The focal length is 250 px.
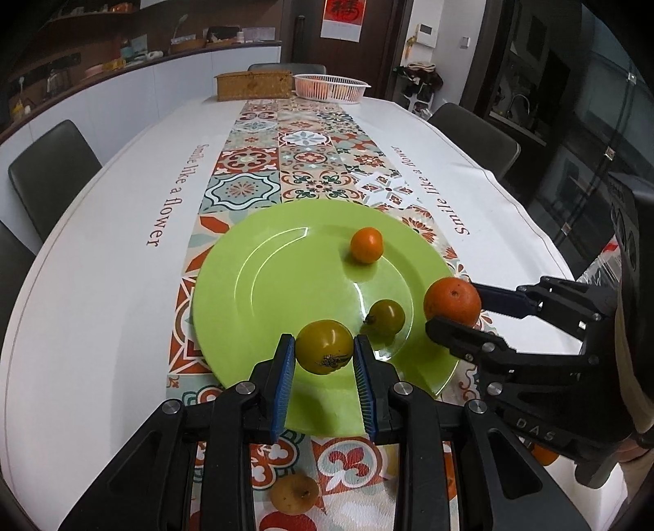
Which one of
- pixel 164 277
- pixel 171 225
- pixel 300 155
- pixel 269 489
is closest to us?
pixel 269 489

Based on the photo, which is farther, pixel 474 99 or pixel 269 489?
pixel 474 99

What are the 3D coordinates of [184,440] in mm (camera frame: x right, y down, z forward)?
(-46, 53, 60)

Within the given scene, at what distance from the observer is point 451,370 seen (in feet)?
0.51

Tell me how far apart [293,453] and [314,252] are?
0.547 feet

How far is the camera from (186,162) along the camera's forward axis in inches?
13.29

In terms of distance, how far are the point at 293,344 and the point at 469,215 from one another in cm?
33.9

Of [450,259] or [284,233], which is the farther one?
[450,259]

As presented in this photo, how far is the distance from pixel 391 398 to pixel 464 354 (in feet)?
0.22

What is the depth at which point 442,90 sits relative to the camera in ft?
4.58

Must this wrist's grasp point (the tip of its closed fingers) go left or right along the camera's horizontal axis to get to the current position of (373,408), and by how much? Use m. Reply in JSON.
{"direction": "right", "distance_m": 0.017}

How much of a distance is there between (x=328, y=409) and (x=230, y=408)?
85mm

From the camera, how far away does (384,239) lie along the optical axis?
0.24m

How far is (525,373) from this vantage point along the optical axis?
8.0 cm

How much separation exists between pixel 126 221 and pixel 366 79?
90.80 inches

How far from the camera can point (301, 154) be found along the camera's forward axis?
373 millimetres

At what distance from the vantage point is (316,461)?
12.7 centimetres

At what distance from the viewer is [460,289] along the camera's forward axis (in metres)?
0.14

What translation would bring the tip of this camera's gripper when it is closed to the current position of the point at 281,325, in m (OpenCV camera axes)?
(-0.031, 0.000, 0.051)

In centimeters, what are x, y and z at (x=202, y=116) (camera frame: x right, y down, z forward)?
(-32.9, -43.5, 51.8)

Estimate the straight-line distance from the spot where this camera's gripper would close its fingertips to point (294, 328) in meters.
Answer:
0.06

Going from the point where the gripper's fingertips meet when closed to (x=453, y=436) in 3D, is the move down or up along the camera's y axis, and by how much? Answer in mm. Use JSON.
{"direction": "down", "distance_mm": 19}

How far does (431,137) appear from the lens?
1.871ft

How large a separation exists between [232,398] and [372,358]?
0.06 m

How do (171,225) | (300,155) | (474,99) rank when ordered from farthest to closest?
(474,99) > (300,155) > (171,225)

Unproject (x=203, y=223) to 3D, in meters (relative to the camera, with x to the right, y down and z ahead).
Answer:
(-0.132, -0.060, 0.249)

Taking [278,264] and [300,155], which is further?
[300,155]
